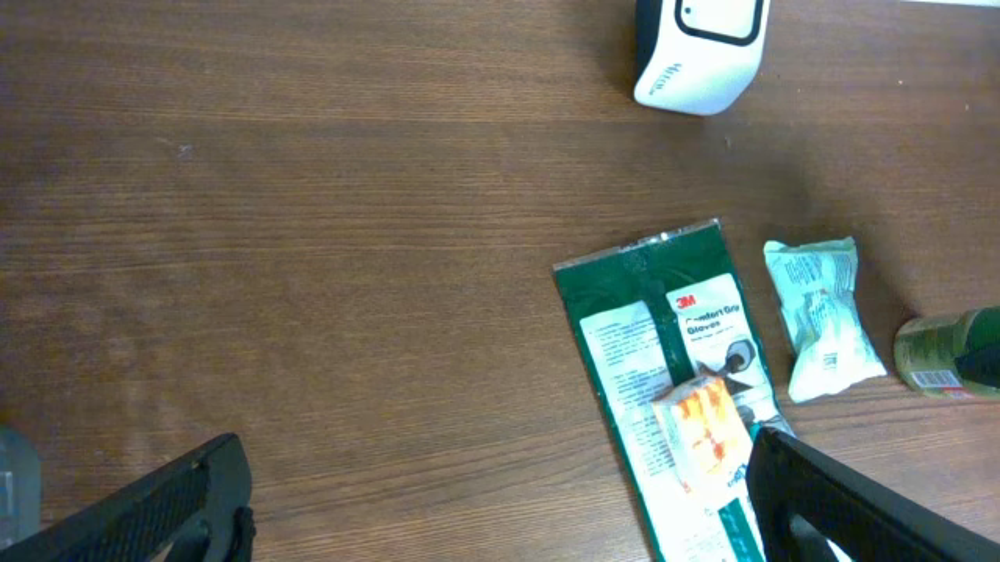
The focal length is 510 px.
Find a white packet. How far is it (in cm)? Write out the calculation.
Location: (814, 267)
Edge pixels: (812, 245), (839, 390)
Span in the image = √((839 − 812)² + (390 − 245)²) = 147 px
Real span ≈ 11.3 cm
Distance = focal length × real span / span in the image = 510 × 11.3 / 147 = 39.2 cm
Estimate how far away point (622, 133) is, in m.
0.425
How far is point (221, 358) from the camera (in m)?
0.318
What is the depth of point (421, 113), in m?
0.390
